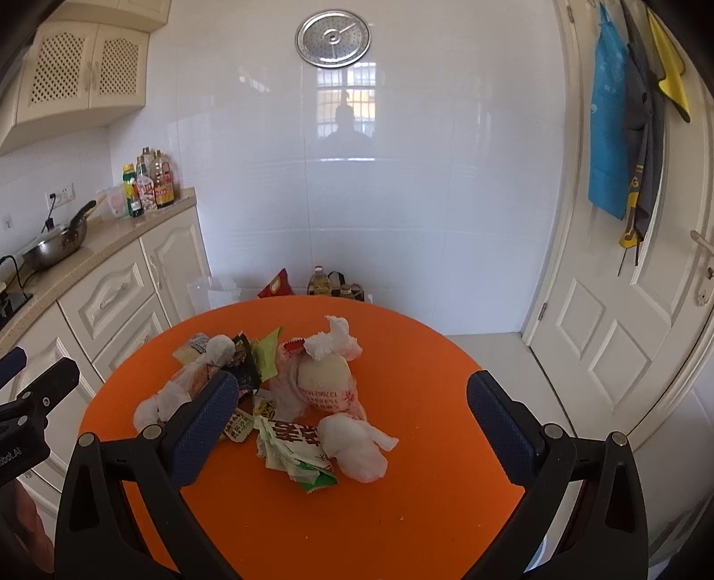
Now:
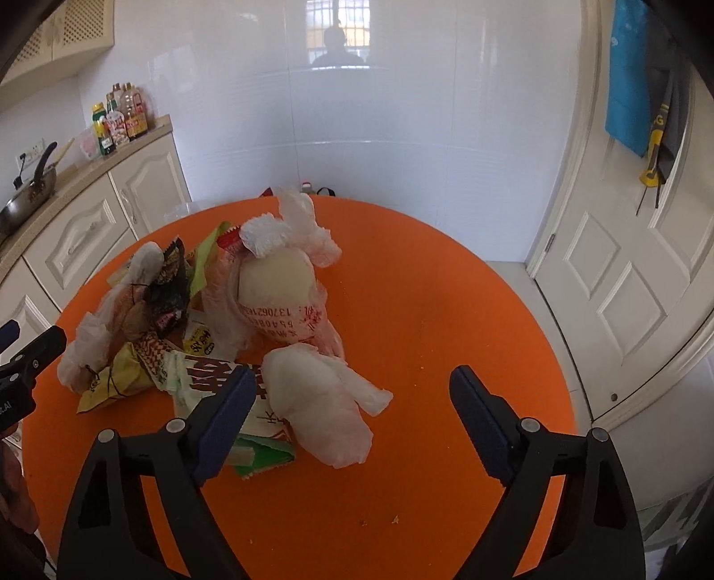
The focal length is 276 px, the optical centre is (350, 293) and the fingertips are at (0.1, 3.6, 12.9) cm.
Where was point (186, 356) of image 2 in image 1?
[268, 420]
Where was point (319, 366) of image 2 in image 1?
[354, 425]
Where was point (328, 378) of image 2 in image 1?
[360, 431]
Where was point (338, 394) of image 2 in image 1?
[366, 440]
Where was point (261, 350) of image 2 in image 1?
[312, 416]
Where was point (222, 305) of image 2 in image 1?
[285, 386]
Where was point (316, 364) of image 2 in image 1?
[352, 424]
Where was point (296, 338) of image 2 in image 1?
[338, 410]
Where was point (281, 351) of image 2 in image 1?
[330, 418]
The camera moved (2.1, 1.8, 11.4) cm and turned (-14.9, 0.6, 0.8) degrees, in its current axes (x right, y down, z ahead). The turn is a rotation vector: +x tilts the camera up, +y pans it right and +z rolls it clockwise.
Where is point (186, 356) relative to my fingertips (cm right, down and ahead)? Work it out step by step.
Same point in image 1: (268, 420)
Lens distortion: too large to triangulate
Depth by eye ≈ 14.2 cm
Right of the camera ≈ -9.9 cm
Down from the camera ≈ 3.8 cm
From the fingertips = (right, down, depth) - fingertips = (-9.9, 3.8, 14.2) - (0.1, 3.6, 12.9) = (-10.0, 0.2, 1.3) cm
Between the fingers? no
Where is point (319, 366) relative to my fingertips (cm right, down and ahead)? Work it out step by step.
Same point in image 1: (354, 425)
Lens distortion: too large to triangulate
Depth by eye ≈ 14.5 cm
Right of the camera ≈ -1.7 cm
Down from the camera ≈ 4.0 cm
From the fingertips = (right, down, depth) - fingertips = (-1.7, 4.0, 14.5) - (0.1, 3.6, 12.9) = (-1.8, 0.4, 1.6) cm
Between the fingers? maybe
